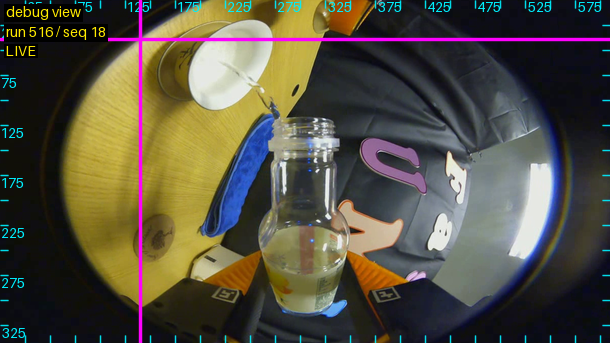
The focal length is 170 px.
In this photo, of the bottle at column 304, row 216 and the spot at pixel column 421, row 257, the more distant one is the spot at pixel column 421, row 257.
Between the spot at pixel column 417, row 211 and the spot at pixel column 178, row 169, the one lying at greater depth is the spot at pixel column 417, row 211.
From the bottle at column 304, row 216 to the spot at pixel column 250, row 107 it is 313 mm.
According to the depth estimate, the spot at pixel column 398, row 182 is 636 mm from the camera.
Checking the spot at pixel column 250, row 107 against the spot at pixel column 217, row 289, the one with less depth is the spot at pixel column 217, row 289.
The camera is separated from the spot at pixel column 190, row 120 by 160 mm.
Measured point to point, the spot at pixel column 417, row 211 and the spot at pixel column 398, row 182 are 207 mm apart.
